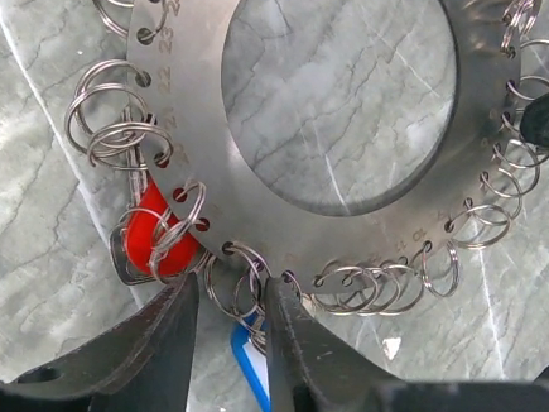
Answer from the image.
Depth comparison of the red key at pixel [149, 238] and the blue key at pixel [251, 365]: the farther is the blue key.
Depth comparison of the spot at pixel [304, 145] and the spot at pixel [509, 343]: the farther is the spot at pixel [509, 343].
Depth comparison of the spot at pixel [250, 90] and the spot at pixel [487, 195]: the farther is the spot at pixel [487, 195].
The spot at pixel [433, 38] sits 17.4 centimetres from the camera.
The camera is separated from the spot at pixel [241, 148] by 15.7 centimetres.
The spot at pixel [524, 128] lies at roughly 17.4 centimetres from the camera.
